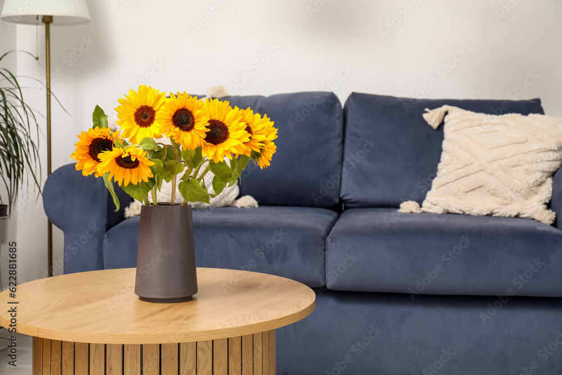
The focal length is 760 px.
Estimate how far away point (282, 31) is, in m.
3.286
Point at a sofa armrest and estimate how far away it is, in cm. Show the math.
Position in the image: (82, 215)
Endpoints: (72, 164), (92, 270)
Span in pixels = sqrt((92 - 72)**2 + (270 - 164)**2) = 108 px
True span ~ 34.7 cm
Distance from the camera = focal length * true span / span in pixels = 760 * 34.7 / 108 = 244.2 cm
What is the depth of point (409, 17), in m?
3.187
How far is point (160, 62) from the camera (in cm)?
337.9
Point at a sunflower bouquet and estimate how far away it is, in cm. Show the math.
Position in the image: (184, 149)
Endpoints: (72, 154), (276, 137)
Span in pixels = sqrt((276 - 72)**2 + (154 - 137)**2) = 205 px
True span ~ 44.8 cm
Distance from the camera = focal length * true span / span in pixels = 760 * 44.8 / 205 = 166.1 cm
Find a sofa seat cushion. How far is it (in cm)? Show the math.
Position in the image: (245, 241)
Endpoints: (105, 241), (324, 241)
Span in pixels = 324 - 105 = 219 px
True span ~ 68.2 cm
Distance from the camera = focal length * true span / span in pixels = 760 * 68.2 / 219 = 236.7 cm
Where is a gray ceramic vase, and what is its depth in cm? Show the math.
Position in the image: (166, 254)
Endpoints: (165, 302), (166, 205)
Span in pixels = sqrt((166 - 165)**2 + (302 - 205)**2) = 97 px
True span ~ 21.8 cm
Distance from the camera = focal length * true span / span in pixels = 760 * 21.8 / 97 = 170.8 cm
